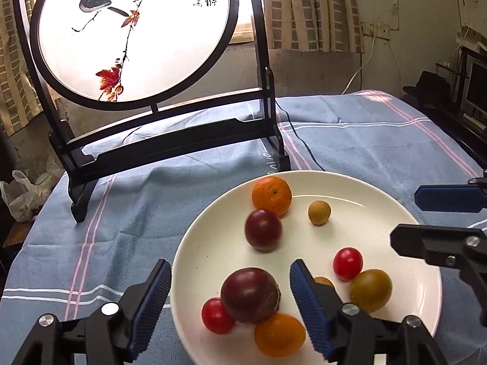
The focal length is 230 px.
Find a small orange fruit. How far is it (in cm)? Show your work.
Pixel: (271, 194)
Edges: (253, 188), (291, 200)
Size in the image = √((291 - 253)² + (200 - 188)²) = 40 px
Actual size ≈ 4.4 cm
Depth = focal length × actual size / size in the image = 230 × 4.4 / 40 = 25.3 cm
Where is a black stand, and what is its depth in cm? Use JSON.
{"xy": [83, 168], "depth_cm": 34.5}
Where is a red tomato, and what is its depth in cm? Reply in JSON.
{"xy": [217, 321], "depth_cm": 16.1}
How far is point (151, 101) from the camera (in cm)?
29.6
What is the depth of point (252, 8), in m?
0.224
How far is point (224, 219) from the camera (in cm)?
25.1
